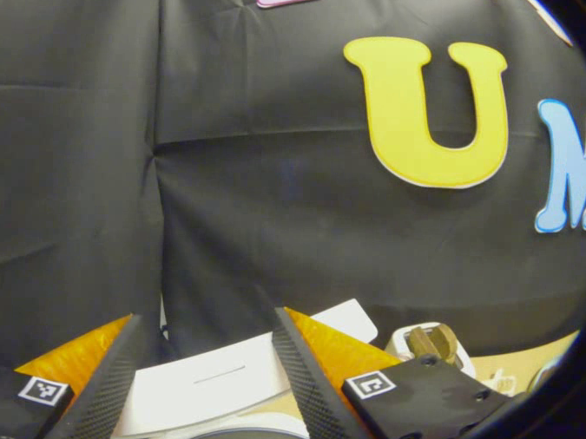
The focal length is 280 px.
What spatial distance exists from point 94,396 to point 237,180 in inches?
22.10

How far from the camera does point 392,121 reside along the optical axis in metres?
0.464

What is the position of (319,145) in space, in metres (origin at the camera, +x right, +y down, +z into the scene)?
(0.058, -0.160, 0.522)

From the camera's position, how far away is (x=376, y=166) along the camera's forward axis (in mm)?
503

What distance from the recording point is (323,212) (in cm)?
55.7

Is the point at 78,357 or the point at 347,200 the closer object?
the point at 78,357

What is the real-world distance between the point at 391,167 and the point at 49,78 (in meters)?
0.717

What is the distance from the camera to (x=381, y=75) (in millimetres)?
440

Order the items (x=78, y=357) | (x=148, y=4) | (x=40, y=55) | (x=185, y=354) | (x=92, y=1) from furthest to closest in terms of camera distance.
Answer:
1. (x=185, y=354)
2. (x=148, y=4)
3. (x=92, y=1)
4. (x=40, y=55)
5. (x=78, y=357)

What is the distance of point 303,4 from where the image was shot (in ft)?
1.457

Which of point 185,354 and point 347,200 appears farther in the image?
point 185,354

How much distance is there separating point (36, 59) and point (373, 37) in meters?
0.690

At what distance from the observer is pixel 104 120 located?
487 mm

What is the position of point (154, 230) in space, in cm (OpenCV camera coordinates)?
(-37.5, 3.9, 68.6)

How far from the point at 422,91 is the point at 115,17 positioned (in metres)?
0.762

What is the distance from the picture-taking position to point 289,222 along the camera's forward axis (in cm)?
58.2

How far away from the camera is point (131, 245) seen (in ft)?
2.017
